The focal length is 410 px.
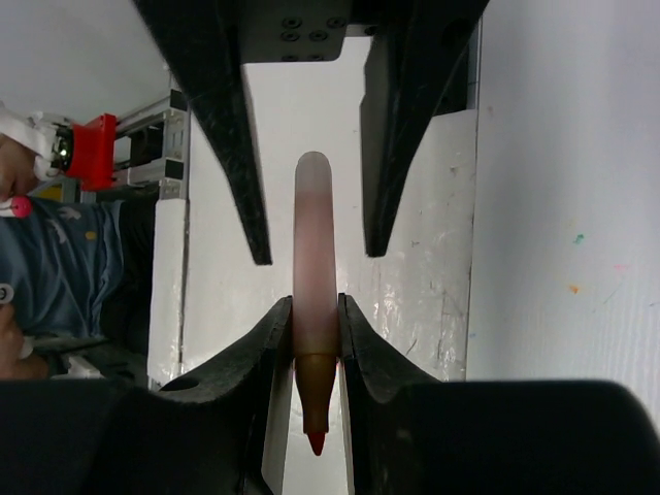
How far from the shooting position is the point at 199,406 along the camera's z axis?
4.3cm

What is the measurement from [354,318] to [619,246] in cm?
22.4

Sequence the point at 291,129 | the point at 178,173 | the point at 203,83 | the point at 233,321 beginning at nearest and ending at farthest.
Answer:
the point at 203,83 < the point at 291,129 < the point at 233,321 < the point at 178,173

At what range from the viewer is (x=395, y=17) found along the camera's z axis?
0.377 feet

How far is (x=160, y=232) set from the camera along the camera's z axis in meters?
0.679

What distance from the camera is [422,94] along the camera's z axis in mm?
116

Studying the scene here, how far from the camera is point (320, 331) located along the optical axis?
12.2 cm

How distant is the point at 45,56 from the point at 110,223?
363 mm

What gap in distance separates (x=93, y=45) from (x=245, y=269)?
0.642m

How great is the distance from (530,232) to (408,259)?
10.4 cm

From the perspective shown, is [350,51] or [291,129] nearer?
[350,51]

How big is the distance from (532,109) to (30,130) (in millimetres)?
717

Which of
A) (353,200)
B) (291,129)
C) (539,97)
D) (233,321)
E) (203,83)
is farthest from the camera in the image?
(233,321)

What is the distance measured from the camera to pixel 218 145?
0.118 metres

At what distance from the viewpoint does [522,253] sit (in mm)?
295

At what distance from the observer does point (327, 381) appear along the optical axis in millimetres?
119

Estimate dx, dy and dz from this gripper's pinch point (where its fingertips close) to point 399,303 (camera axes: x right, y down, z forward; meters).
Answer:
(0.066, 0.028, 0.216)

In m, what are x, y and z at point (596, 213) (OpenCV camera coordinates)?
(0.172, -0.024, 0.263)

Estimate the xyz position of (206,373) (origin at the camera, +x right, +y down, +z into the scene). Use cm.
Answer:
(-2.4, 2.4, 7.8)

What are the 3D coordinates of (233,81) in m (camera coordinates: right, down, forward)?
(-0.026, -0.045, 0.107)

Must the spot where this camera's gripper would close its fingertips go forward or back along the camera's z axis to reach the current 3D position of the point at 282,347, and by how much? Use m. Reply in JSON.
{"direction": "back", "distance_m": 0.055}

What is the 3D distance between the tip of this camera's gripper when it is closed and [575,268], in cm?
20.7

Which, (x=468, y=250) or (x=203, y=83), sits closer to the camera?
(x=203, y=83)

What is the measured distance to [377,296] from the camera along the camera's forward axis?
383mm

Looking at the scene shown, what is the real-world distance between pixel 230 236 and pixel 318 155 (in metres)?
0.421

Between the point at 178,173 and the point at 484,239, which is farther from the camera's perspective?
the point at 178,173

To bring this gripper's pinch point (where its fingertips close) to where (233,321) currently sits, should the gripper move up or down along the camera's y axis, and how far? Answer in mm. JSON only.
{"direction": "down", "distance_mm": 75}
